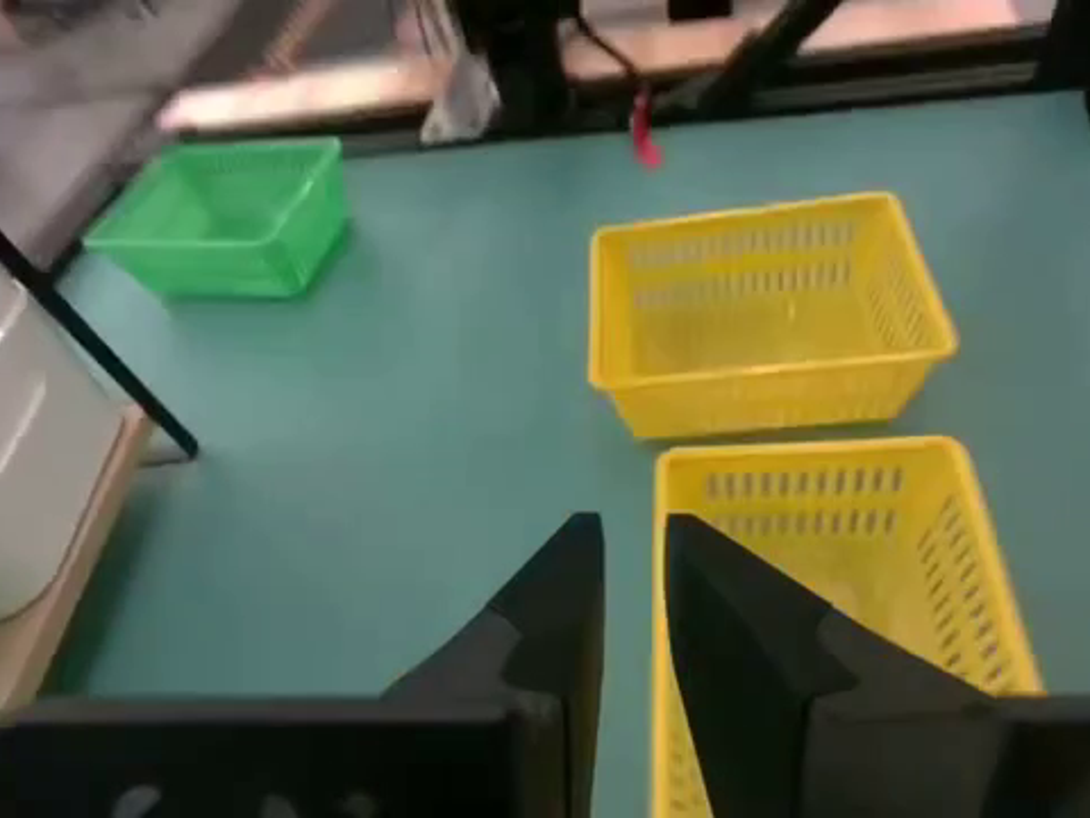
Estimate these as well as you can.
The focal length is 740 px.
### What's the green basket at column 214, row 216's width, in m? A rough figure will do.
Around 0.16 m

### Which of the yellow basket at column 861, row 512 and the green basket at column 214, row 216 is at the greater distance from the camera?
The green basket

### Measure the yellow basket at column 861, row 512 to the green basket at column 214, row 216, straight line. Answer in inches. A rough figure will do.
Around 20 in

